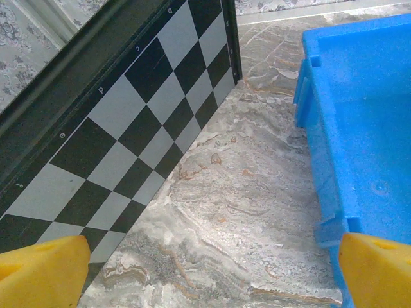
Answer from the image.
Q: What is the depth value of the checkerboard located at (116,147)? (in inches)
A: 8.4
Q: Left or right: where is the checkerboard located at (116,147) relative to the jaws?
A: left
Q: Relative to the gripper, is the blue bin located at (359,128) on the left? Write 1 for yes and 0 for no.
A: 0
